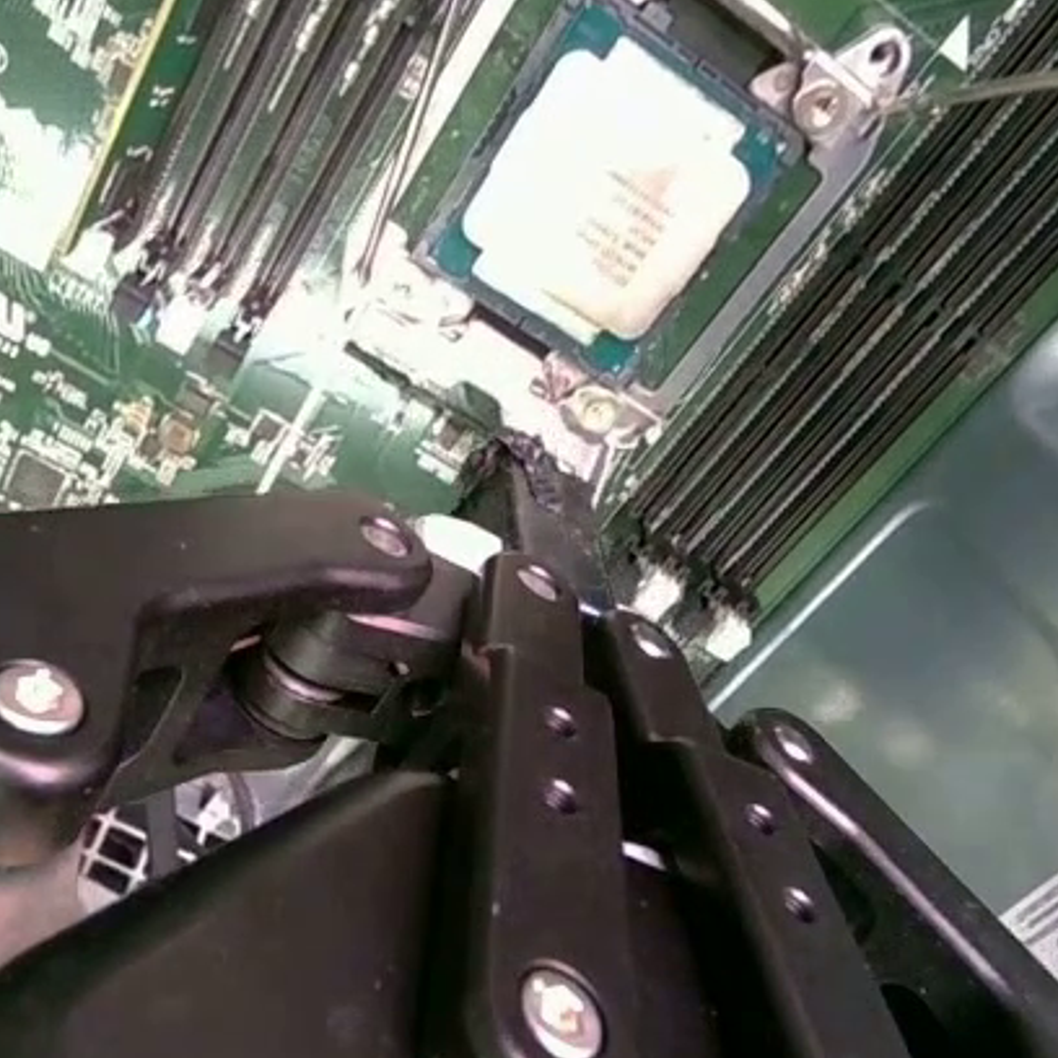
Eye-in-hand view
Is the black-framed socket lost if only the left half of the frame is kept?
A. yes
B. no

A.

Suppose a camera move to centre the black-framed socket is too large. Which side of centre will the black-framed socket end up on, left or right?
A. right
B. left

B.

